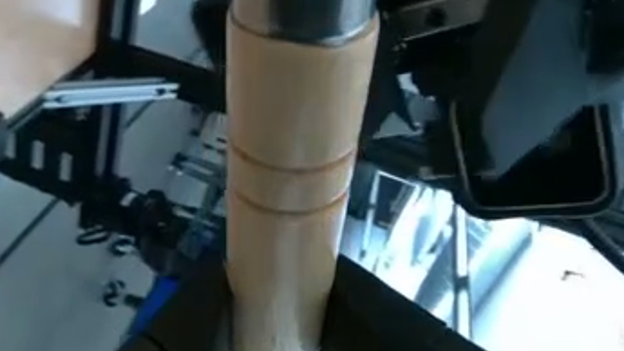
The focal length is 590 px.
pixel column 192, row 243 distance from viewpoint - 77.9 centimetres
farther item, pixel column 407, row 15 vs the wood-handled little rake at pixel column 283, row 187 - Pixel column 407, row 15
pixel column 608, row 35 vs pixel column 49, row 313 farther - Pixel column 49, row 313
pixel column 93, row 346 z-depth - 387.4 centimetres
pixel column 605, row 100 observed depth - 14.4 centimetres
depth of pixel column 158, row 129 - 390.0 centimetres
